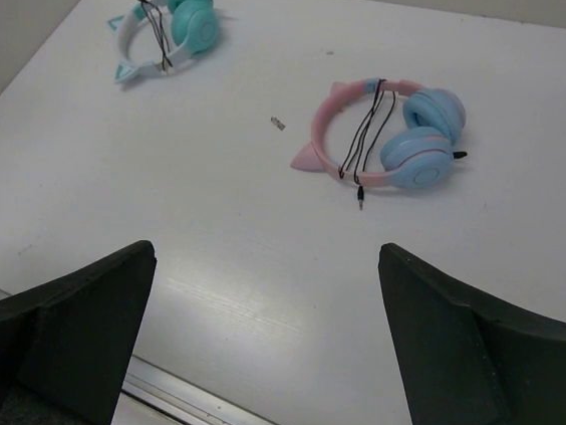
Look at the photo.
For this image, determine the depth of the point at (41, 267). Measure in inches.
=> about 22.2 inches
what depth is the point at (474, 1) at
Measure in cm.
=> about 64.0 centimetres
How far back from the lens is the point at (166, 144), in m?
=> about 0.627 metres
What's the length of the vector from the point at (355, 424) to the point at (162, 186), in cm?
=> about 41.0 centimetres
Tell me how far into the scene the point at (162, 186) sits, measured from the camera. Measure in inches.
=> about 23.4 inches
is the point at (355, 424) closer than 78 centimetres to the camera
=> yep
